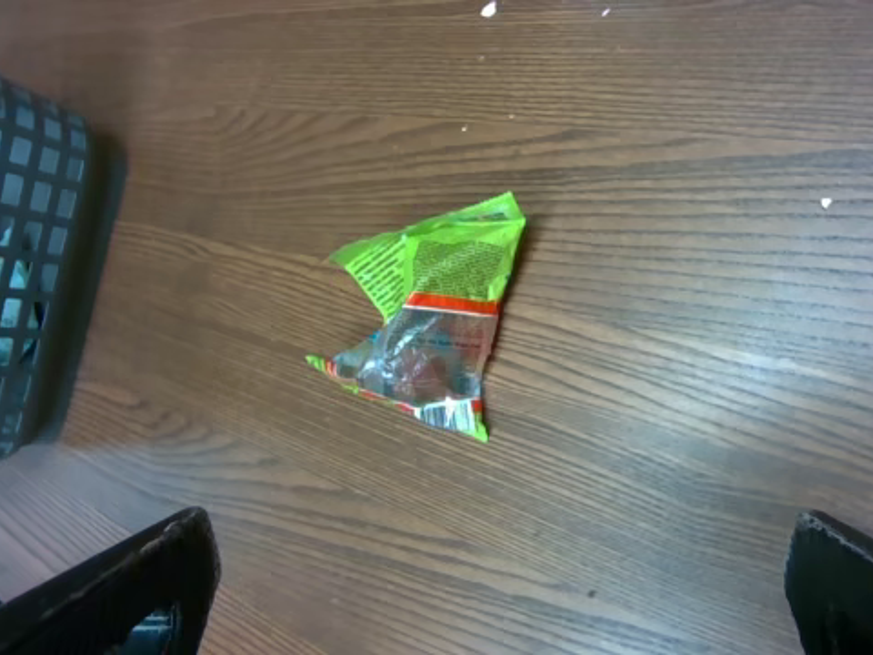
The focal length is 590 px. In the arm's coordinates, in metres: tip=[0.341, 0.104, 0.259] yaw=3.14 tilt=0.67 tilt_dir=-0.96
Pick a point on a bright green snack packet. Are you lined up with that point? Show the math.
Bright green snack packet: at (428, 270)
Going straight down, the gripper lands at: (694, 430)
Error right in the picture: about -0.153 m
Error up in the picture: about 0.098 m
Picture right, in the arm's axes = (cos(yaw), sin(yaw)) = (cos(3.14), sin(3.14)) = (-1.000, 0.002)
Picture up, in the arm's axes = (-sin(yaw), cos(yaw)) = (-0.002, -1.000)
Move = error right * picture right + error up * picture up = -0.153 * (-1.000, 0.002) + 0.098 * (-0.002, -1.000) = (0.153, -0.098) m
Target = tip + move = (0.341, 0.104) + (0.153, -0.098) = (0.494, 0.006) m
Length of the move = sqrt(0.153^2 + (-0.098)^2) = 0.182 m
Lined up (within 0.02 m)? 0.182 >= 0.02, so no
